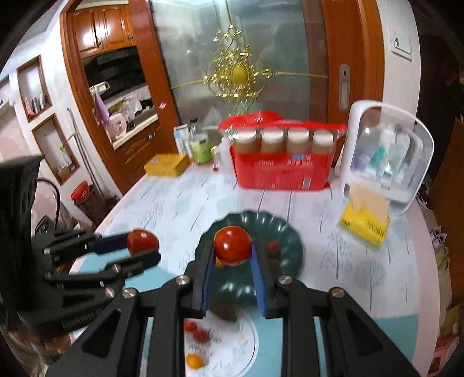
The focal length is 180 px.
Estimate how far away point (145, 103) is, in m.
1.672
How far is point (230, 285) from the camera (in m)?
0.345
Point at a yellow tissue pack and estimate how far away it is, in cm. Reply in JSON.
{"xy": [173, 164], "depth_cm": 66.4}
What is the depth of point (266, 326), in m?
0.273
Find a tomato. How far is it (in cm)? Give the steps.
Position in the image: (232, 242)
Opposite edges: (214, 245), (251, 245)
Span in pixels = 251 − 214 = 37 px
Real span ≈ 2.5 cm
Depth = focal length × real span ÷ span in pixels = 180 × 2.5 ÷ 37 = 12.2 cm
